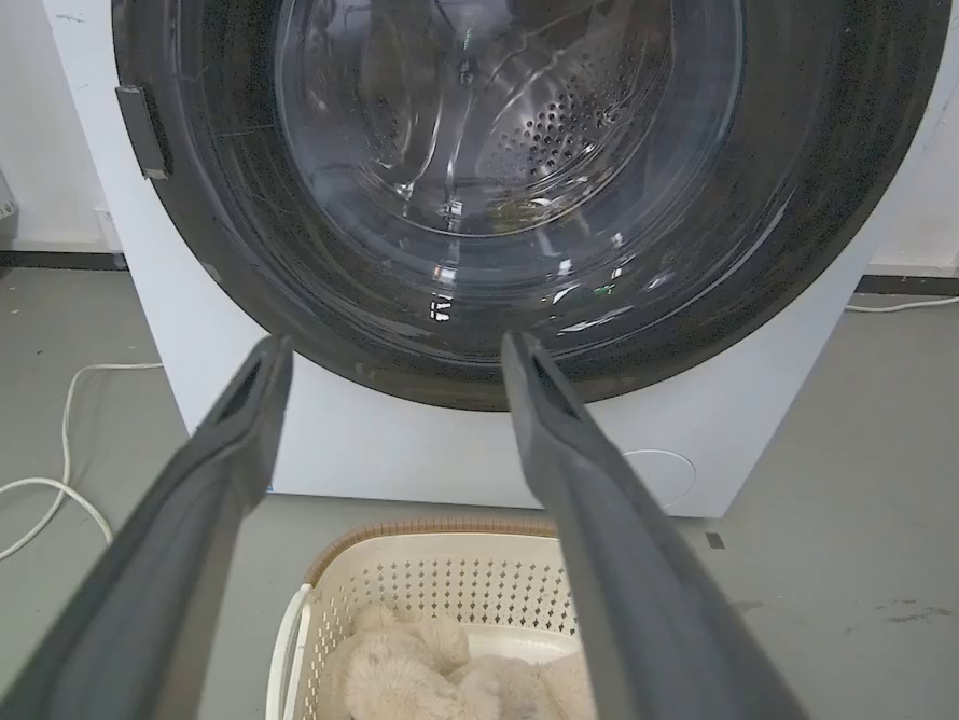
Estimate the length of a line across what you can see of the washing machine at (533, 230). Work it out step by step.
Actual span ≈ 58.9 cm
Endpoints: (116, 230), (881, 230)
Span in pixels = 881 − 116 = 765 px
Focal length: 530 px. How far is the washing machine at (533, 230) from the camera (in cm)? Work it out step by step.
Distance from the camera = focal length × actual span ÷ span in pixels = 530 × 58.9 ÷ 765 = 40.8 cm
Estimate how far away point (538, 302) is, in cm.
42.2
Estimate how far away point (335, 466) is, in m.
0.584
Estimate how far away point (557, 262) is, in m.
0.433
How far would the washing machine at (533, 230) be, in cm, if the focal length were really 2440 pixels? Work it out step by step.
Distance from the camera = focal length × actual span ÷ span in pixels = 2440 × 58.9 ÷ 765 = 187.9 cm
